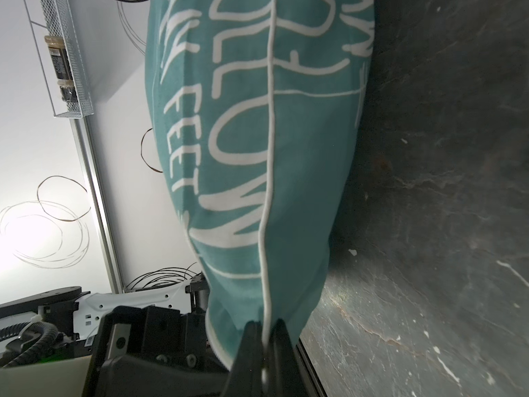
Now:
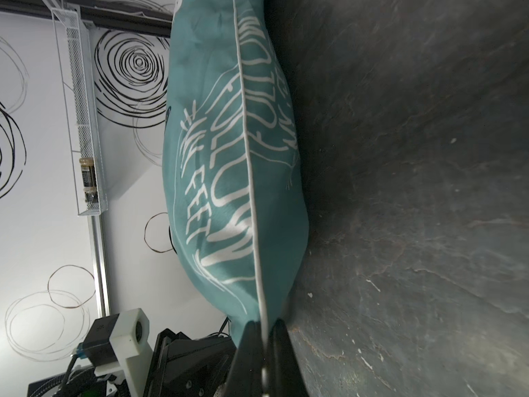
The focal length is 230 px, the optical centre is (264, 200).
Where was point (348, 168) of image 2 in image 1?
[524, 36]
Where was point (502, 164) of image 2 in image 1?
out of view
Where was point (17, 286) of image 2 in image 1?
[3, 193]
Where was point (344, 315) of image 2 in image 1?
[418, 297]
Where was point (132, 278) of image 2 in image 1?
[130, 197]
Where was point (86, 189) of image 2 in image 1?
[61, 82]
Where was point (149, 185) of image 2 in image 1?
[143, 88]
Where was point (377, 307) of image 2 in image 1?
[511, 310]
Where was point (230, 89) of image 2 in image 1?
out of view
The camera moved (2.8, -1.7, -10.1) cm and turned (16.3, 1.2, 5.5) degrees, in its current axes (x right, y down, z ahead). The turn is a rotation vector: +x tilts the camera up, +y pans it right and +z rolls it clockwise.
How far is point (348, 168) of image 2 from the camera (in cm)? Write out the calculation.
In image 1: (524, 36)
Lens distortion: small, but non-square pixels can throw off triangulation
Estimated depth ≈ 22.3 cm
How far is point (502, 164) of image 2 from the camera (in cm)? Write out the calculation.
In image 1: out of view, so can't triangulate
Estimated depth ≈ 11.8 cm
